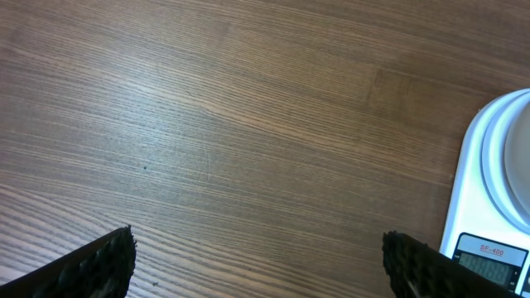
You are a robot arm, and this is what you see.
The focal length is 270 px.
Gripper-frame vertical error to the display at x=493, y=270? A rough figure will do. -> It's 5 inches down in the gripper's frame.
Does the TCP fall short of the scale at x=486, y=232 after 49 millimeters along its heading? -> yes
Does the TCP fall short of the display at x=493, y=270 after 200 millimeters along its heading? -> no
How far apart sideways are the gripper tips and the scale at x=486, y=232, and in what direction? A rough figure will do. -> About 8 inches right.
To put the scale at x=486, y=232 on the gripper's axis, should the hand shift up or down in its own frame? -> Move the gripper down.
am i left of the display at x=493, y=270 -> yes
